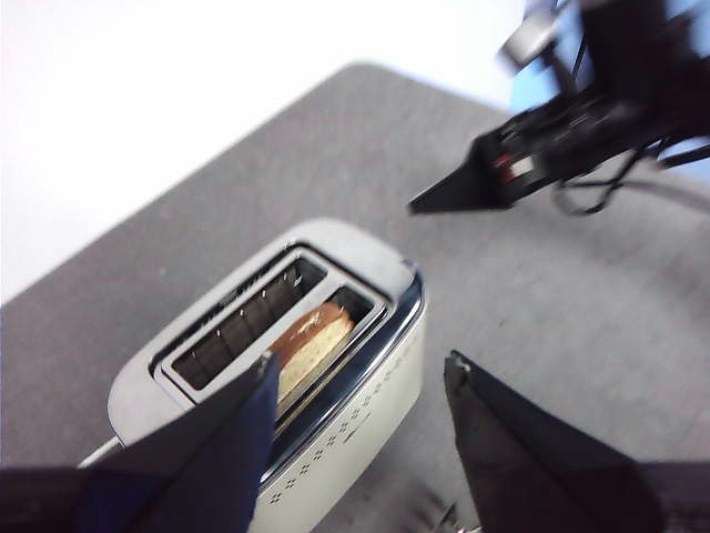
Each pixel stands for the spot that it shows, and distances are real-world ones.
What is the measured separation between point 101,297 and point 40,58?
0.295 meters

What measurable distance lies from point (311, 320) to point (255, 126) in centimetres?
63.7

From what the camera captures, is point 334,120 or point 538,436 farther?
point 334,120

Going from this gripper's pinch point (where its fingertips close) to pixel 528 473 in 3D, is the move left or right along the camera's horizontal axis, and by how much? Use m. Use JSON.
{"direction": "right", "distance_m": 0.027}

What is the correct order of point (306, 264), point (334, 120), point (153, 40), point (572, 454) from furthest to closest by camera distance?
point (334, 120)
point (153, 40)
point (306, 264)
point (572, 454)

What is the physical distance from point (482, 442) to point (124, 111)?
72.5 centimetres

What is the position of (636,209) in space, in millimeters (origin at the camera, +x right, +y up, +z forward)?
(381, 81, 708)

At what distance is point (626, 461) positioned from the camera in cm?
7.6

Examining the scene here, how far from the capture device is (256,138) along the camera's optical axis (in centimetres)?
87.6

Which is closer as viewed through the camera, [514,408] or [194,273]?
[514,408]

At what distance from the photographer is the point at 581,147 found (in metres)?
0.336

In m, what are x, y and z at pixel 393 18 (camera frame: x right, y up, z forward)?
(0.062, 0.522, 1.062)

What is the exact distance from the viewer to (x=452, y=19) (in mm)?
1260

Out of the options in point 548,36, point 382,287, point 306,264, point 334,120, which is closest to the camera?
point 548,36

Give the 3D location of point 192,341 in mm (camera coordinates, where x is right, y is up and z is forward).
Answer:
(-137, -59, 404)

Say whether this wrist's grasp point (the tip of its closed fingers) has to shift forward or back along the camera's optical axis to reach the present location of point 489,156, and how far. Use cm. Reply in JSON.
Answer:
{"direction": "forward", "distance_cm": 21.8}

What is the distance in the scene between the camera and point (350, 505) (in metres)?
0.485

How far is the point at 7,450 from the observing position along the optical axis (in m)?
0.545

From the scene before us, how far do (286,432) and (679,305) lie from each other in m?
0.504

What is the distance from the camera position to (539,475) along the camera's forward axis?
78mm

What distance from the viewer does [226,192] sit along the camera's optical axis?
790 mm

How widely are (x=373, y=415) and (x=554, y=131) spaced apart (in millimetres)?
262

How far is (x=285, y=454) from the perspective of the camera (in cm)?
33.9

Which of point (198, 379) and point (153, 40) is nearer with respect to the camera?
point (198, 379)

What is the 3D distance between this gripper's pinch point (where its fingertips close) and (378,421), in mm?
333

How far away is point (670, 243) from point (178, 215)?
692mm

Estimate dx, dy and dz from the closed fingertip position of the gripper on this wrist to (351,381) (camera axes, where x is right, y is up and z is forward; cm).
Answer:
(-0.9, -5.7, 23.7)
